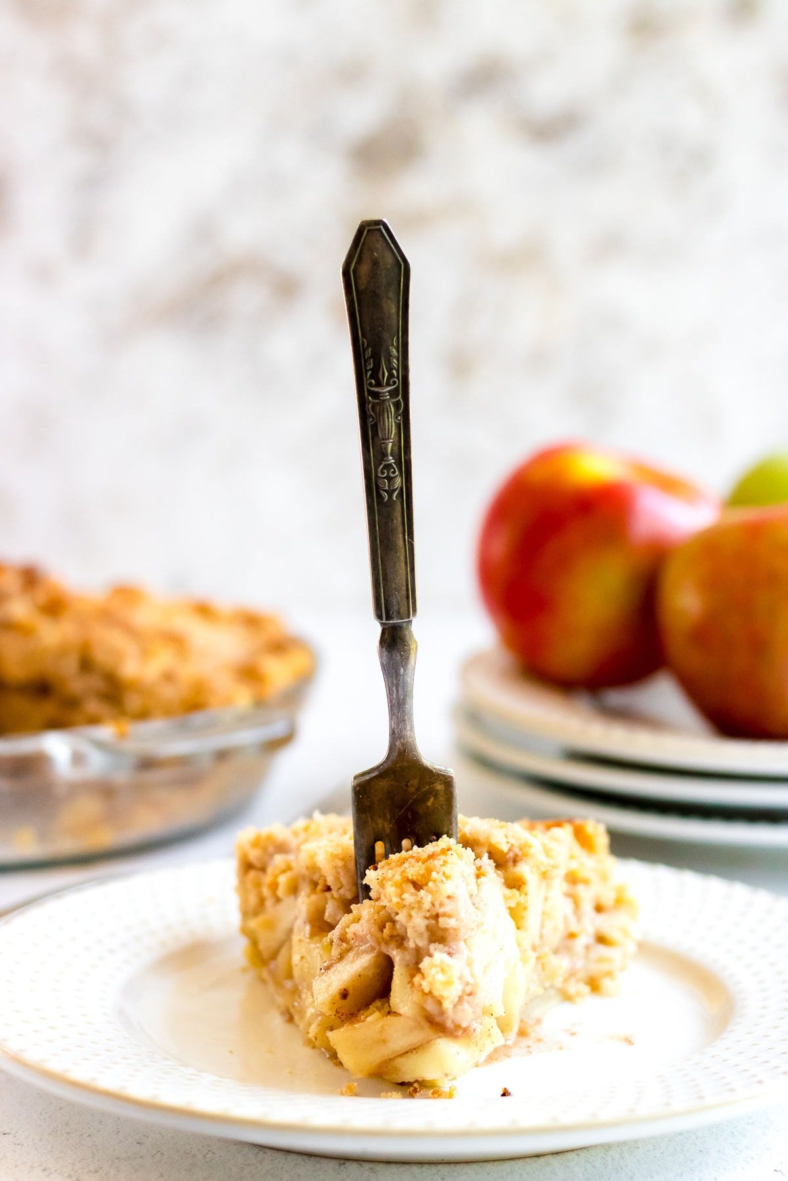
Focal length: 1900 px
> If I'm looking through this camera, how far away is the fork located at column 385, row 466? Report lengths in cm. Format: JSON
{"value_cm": 43.6}
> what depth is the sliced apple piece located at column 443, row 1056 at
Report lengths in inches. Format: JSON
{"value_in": 16.2}
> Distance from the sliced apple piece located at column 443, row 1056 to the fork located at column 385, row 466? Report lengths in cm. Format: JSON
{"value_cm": 13.2}
